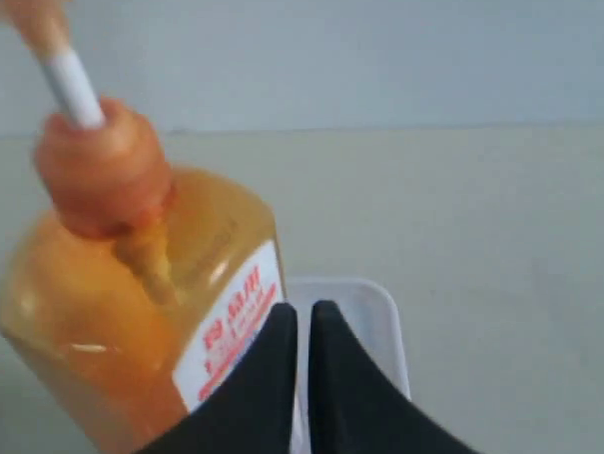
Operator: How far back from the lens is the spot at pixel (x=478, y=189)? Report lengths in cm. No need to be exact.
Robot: Maybe 51 centimeters.
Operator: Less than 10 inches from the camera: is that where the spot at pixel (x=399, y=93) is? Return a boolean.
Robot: False
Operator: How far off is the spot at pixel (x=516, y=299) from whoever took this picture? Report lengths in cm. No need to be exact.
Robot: Maybe 40 centimeters.
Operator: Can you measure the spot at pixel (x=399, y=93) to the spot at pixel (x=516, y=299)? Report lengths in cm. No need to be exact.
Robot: Best guess: 26 centimeters.
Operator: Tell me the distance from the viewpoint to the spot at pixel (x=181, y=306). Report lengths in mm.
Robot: Around 152 millimeters.
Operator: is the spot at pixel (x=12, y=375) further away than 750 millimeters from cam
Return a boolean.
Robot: False
